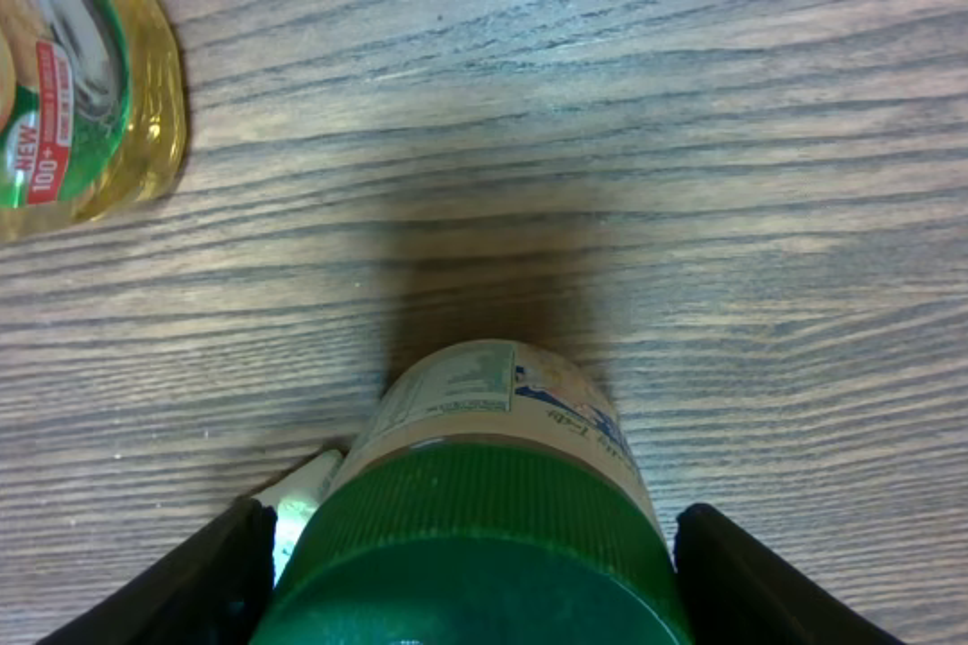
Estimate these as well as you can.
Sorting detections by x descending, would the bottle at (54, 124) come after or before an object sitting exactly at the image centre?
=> after
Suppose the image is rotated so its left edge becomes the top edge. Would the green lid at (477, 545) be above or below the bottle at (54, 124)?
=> below
